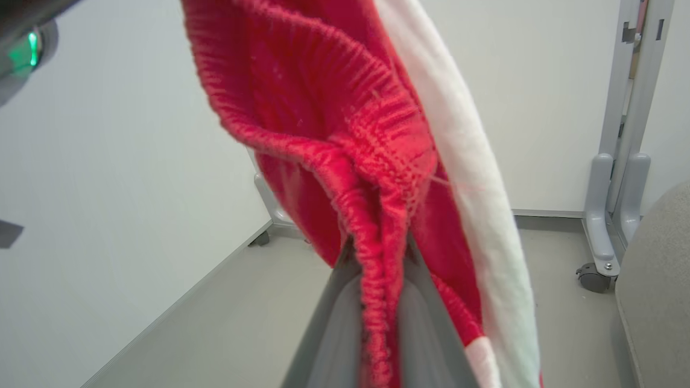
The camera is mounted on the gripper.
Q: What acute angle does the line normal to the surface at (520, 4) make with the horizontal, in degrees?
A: 3
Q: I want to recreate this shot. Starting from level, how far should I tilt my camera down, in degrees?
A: 28
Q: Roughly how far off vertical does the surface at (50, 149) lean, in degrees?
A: 4
